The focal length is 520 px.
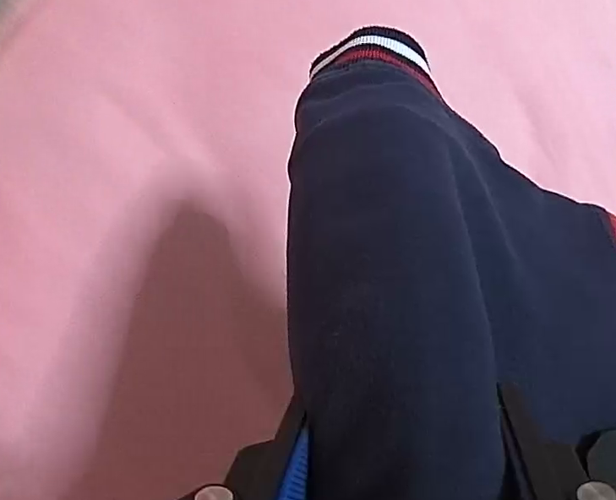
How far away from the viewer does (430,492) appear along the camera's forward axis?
0.081m

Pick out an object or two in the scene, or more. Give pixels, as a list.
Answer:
- pink bed sheet (169, 234)
- navy sweatshirt (397, 251)
- striped cuff (372, 50)

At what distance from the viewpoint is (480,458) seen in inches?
3.33

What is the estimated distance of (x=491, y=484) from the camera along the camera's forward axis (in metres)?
0.082

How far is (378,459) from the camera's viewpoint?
0.089 meters

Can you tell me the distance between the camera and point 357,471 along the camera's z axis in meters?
0.091

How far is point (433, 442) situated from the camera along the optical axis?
0.285ft

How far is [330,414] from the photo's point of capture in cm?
10.0
